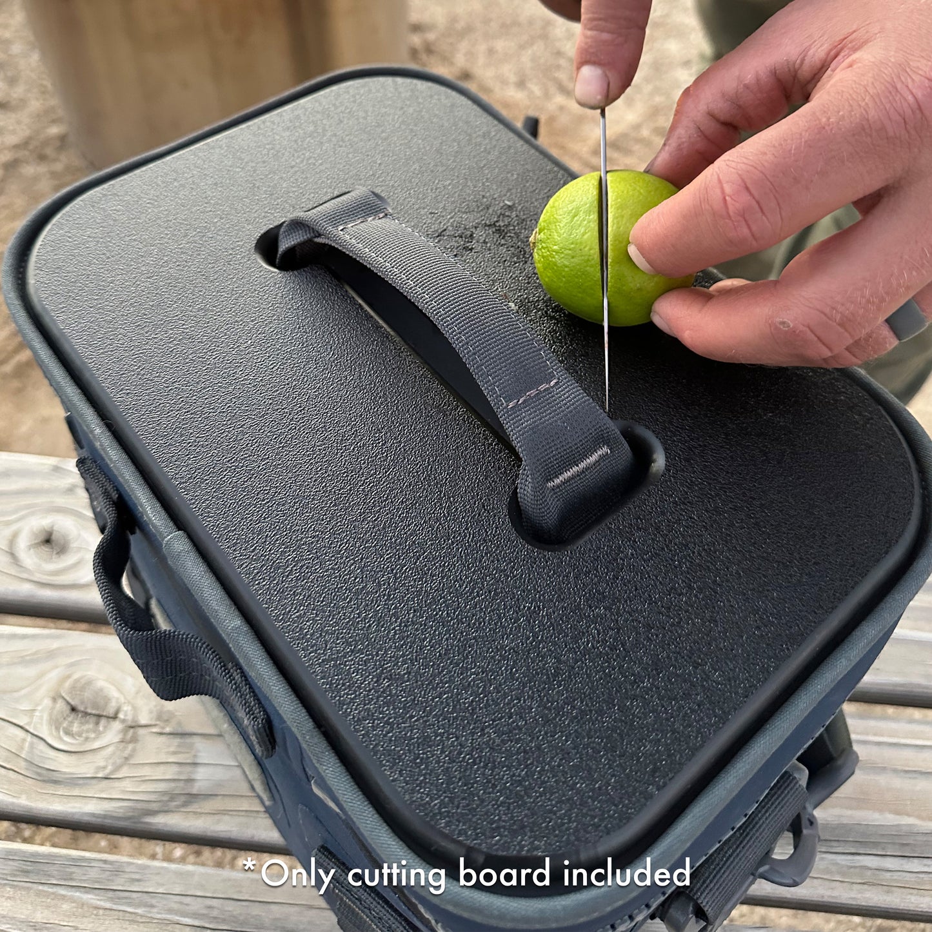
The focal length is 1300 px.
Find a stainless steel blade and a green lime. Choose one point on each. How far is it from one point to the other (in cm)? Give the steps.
Stainless steel blade: at (604, 241), depth ≈ 44.1 cm
Green lime: at (580, 247), depth ≈ 44.5 cm
Difference across the image ≈ 0.8 cm
Depth difference = 44.5 − 44.1 = 0.4 cm
Straight-line distance = √(difference across the image² + depth difference²) = √(0.8² + 0.4²) = 0.9 cm
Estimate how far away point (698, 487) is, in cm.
43.2
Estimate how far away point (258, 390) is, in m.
0.452
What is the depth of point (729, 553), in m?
0.418
